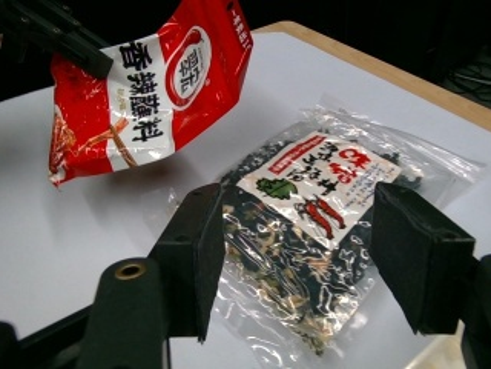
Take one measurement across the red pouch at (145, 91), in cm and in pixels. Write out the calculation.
Real size ≈ 18.7 cm
Opposite edges: (53, 131), (252, 45)
Apparent size = √((252 - 53)² + (131 - 45)²) = 217 px
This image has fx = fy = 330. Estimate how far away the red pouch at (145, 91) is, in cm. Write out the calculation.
Depth = focal length · real size / apparent size = 330 · 18.7 / 217 = 28.4 cm
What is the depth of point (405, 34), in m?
1.489
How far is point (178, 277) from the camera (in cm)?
6.9
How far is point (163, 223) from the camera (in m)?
0.297
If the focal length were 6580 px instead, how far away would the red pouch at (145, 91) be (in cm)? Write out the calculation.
Depth = focal length · real size / apparent size = 6580 · 18.7 / 217 = 567.0 cm
